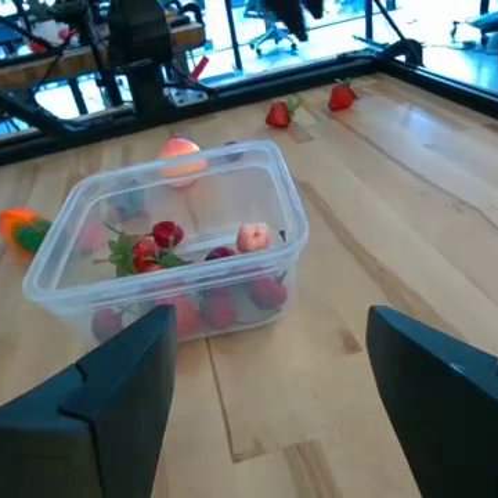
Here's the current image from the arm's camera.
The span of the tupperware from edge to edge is 162 mm.
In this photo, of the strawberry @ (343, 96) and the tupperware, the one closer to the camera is the tupperware.
